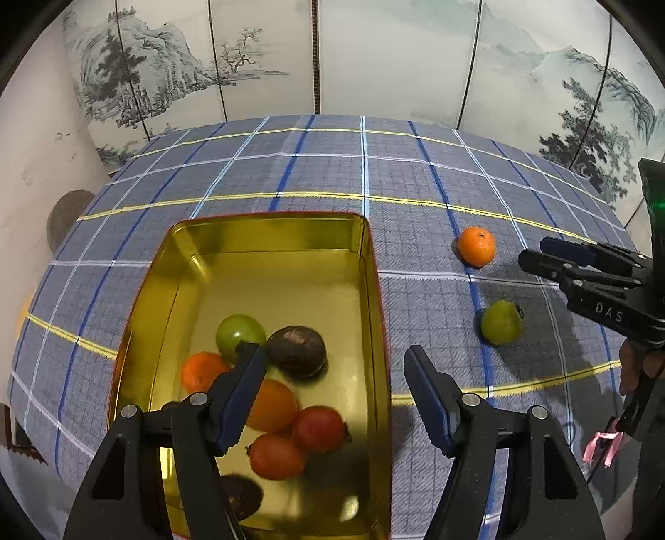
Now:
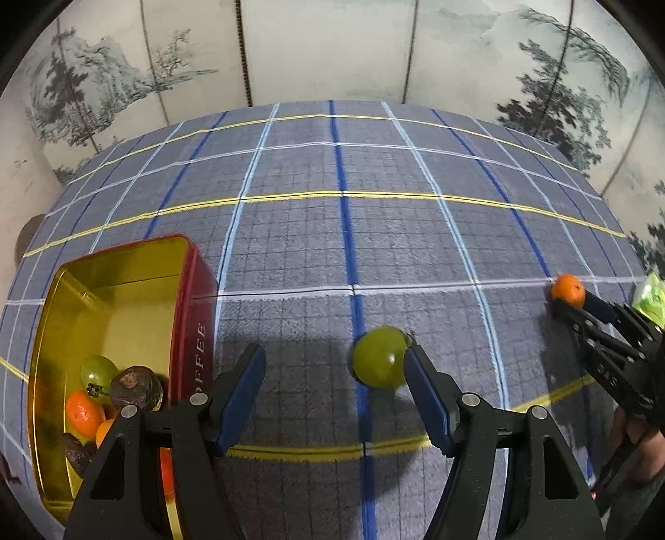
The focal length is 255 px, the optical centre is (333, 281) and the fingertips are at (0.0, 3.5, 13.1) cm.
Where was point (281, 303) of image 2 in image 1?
[422, 282]
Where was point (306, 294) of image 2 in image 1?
[440, 277]
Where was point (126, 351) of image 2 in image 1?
[267, 315]
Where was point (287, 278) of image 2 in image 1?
[422, 264]
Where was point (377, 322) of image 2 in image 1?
[487, 301]
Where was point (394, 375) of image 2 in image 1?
[515, 336]
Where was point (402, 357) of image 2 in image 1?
[519, 325]
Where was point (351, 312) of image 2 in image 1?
[470, 293]
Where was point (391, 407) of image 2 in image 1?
[503, 361]
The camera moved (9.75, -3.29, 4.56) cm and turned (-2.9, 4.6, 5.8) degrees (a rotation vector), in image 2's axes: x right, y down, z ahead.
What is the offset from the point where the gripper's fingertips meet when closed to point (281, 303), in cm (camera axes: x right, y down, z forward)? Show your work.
Same point in image 1: (422, 282)
Lens distortion: small
Corrected for the turn = (422, 282) rotated by (2.9, -4.6, -5.8) degrees = (399, 261)
Shift in x = 399 - 281 = 118 px
Pixels from centre = 399 - 333 = 66 px
Depth = (focal length * move right - pixels from centre * move ahead) / shift = (255 * 9.75 - 66 * 4.56) / 118 = (2486.25 - 300.96) / 118 = 2185.29 / 118 = 18.5 cm
Right of the camera = (x - centre x) * depth / focal length = (281 - 333) * 18.5 / 255 = -3.8 cm
Down from the camera = (y - centre y) * depth / focal length = (303 - 281) * 18.5 / 255 = 1.6 cm
From the fingertips = (right, down, depth) - fingertips = (-3.8, 1.6, 18.5) - (0.0, 3.5, 13.1) = (-3.8, -1.9, 5.4) cm
Between the fingers? no
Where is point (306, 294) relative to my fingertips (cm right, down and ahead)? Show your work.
Same point in image 1: (440, 277)
Lens distortion: too large to triangulate
Depth by eye ≈ 18.1 cm
Right of the camera = (x - centre x) * depth / focal length = (306 - 333) * 18.1 / 255 = -1.9 cm
Down from the camera = (y - centre y) * depth / focal length = (294 - 281) * 18.1 / 255 = 0.9 cm
From the fingertips = (right, down, depth) - fingertips = (-1.9, 0.9, 18.1) - (0.0, 3.5, 13.1) = (-1.9, -2.6, 5.0) cm
Between the fingers? no
